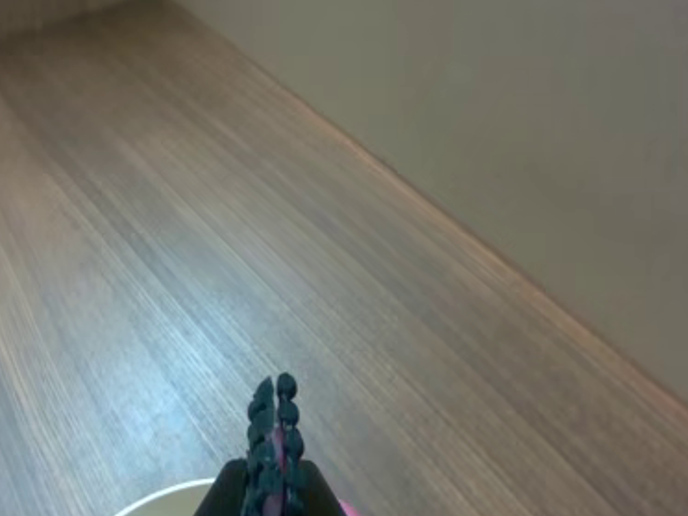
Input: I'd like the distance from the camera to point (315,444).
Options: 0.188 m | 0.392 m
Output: 0.392 m
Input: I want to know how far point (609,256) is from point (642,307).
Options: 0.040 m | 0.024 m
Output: 0.040 m
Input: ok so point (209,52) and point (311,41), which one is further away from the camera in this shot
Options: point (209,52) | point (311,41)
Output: point (209,52)
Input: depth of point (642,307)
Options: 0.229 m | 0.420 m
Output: 0.420 m
